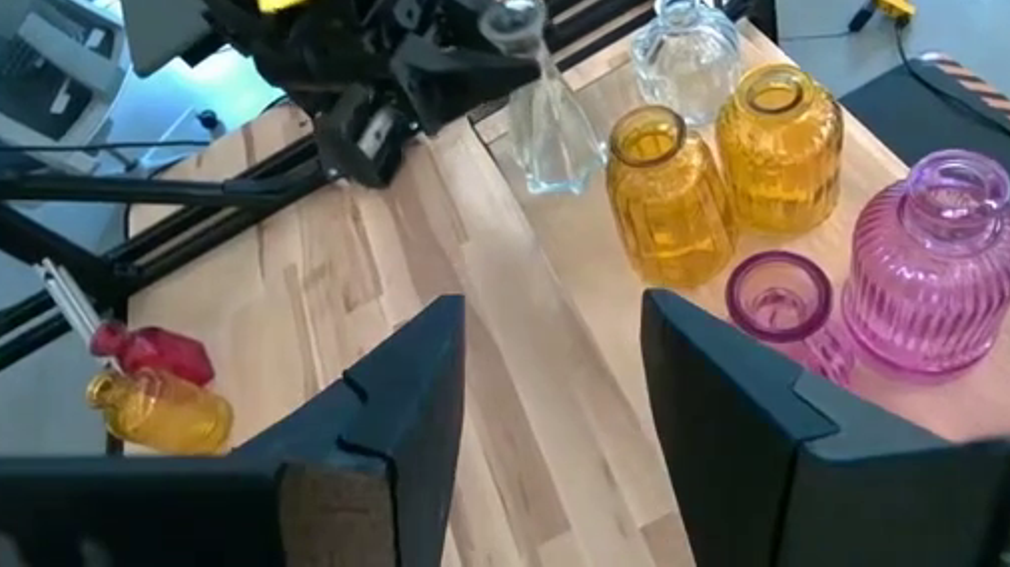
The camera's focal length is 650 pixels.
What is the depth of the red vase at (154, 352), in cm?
61.2
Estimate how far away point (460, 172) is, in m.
0.69
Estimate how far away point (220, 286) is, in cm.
73.6
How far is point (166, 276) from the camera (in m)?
0.78
